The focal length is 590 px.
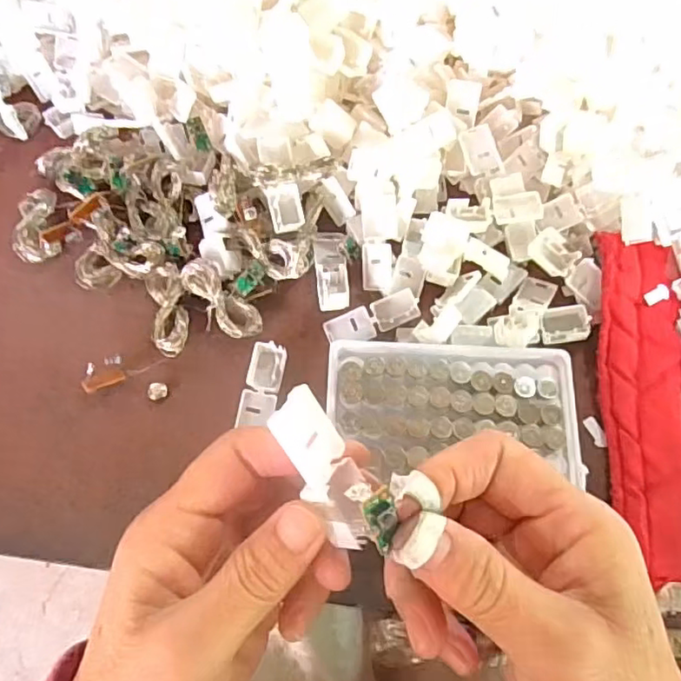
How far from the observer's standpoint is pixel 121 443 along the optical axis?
0.330 meters

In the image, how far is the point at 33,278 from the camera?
1.207 ft

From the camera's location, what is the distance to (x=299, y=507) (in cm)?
18.9

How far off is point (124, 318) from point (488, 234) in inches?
8.96

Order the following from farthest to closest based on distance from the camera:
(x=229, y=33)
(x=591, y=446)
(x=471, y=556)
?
(x=229, y=33), (x=591, y=446), (x=471, y=556)

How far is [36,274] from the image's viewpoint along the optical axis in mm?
369

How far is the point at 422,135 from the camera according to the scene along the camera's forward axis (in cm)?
35.7

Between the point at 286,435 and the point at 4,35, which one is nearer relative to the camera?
the point at 286,435

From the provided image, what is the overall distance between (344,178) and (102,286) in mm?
163

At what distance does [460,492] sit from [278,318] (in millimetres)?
193

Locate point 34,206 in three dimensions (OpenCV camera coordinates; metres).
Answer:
(-0.195, -0.085, 0.377)

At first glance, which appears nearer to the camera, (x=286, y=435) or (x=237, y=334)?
(x=286, y=435)

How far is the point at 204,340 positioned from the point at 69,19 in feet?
0.828

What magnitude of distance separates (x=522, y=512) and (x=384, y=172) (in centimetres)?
23.5

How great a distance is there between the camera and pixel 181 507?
19.5cm

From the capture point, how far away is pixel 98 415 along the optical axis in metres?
0.333

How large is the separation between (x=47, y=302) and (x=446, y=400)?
0.808 ft

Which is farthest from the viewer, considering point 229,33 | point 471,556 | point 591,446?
point 229,33

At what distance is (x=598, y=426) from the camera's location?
327mm

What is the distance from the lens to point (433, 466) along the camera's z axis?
7.45 inches

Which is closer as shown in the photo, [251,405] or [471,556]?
[471,556]

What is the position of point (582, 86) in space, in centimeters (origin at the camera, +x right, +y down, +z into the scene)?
(14.6, -15.3, 35.8)

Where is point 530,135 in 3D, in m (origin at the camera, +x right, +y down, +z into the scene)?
(0.121, -0.131, 0.379)
